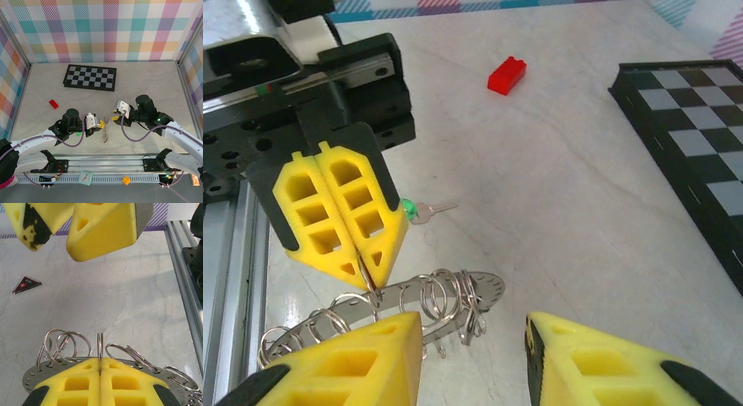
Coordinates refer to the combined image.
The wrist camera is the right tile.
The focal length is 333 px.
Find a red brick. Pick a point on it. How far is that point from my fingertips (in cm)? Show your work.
Where the fingertips would meet: pixel (474, 329), depth ≈ 9.3 cm
Red brick: pixel (507, 74), depth ≈ 47.1 cm
Ahead = object depth - fingertip depth = 47.1 - 9.3 = 37.8 cm
Right of the fingertips ≈ 5.3 cm
Down from the fingertips ≈ -22.0 cm
Straight-line distance = √(ahead² + right² + down²) = √(37.8² + 5.3² + (-22.0)²) = 44.1 cm
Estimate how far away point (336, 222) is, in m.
0.14
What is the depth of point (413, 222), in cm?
34.1
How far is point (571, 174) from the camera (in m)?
0.39
